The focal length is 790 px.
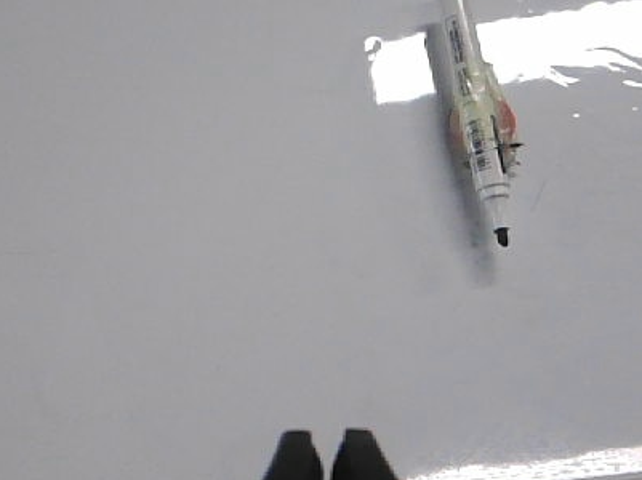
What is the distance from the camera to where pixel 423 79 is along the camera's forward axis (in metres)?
0.379

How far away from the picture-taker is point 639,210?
1.155 feet

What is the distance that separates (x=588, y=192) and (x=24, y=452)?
0.265 meters

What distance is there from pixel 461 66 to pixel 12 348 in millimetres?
230

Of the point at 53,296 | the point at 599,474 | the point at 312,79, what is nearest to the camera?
the point at 599,474

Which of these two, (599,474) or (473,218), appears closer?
(599,474)

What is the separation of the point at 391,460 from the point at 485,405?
0.045m

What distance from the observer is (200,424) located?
0.323m

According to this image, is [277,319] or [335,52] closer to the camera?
[277,319]

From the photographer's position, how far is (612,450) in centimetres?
31.6

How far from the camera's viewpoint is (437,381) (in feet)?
1.073

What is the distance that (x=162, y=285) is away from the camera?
0.345 metres

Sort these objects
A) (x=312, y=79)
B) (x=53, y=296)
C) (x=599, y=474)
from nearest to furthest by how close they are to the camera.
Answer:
(x=599, y=474) → (x=53, y=296) → (x=312, y=79)

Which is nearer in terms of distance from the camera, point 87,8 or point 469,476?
point 469,476

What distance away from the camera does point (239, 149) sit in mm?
368

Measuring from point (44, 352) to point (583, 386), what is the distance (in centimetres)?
22.6

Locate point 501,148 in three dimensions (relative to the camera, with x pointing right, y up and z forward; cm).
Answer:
(7.8, 4.0, 34.2)

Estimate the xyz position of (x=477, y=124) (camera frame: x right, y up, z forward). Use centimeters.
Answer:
(6.8, 5.0, 34.2)

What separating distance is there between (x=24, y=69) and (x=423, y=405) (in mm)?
246

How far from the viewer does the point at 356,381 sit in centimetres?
32.8

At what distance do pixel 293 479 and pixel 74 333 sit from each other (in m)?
0.263

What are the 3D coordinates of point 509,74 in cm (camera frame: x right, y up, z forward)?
(9.0, 7.9, 37.8)

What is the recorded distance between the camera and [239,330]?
0.337 m
